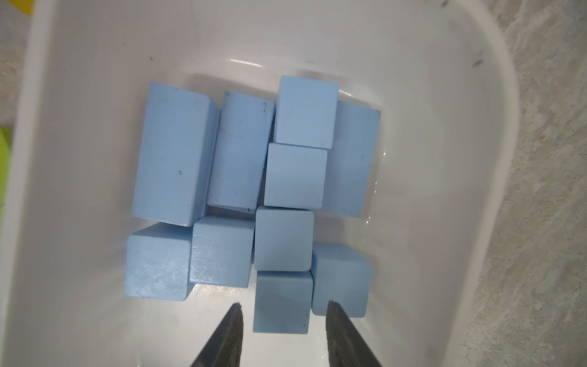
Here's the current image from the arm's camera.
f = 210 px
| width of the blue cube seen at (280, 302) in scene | 29 mm |
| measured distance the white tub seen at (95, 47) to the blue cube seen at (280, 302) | 127 mm |
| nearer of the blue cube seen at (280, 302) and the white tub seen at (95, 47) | the white tub |
